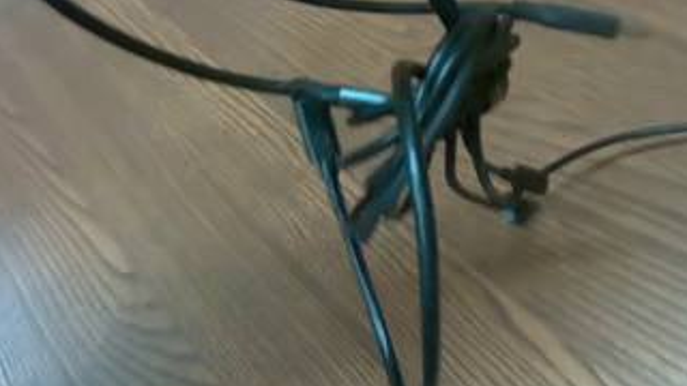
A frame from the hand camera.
**Question:** When you look at this photo, can you tell me which of the two, the spot at (46, 76) or the spot at (501, 1), is positioned farther away from the camera that took it?
**Answer:** spot at (46, 76)

**Question:** Between the spot at (475, 78) and the spot at (3, 65), which is at greater depth?
**Answer:** spot at (3, 65)

**Question:** Along the viewing direction, how far away is the spot at (503, 245) in millimeters?
**Answer:** 421

**Question:** How far would I have to move to get from the spot at (514, 292) to the spot at (475, 78) in a straight line in millimeters?
**Answer:** 224

**Question:** Can you measure the spot at (89, 63) to the spot at (501, 1) in millimeters?
**Answer:** 414

**Question:** Tell me how far into the scene the spot at (514, 292) sits, measured from the camera. I need it in millimeters.
**Answer:** 400

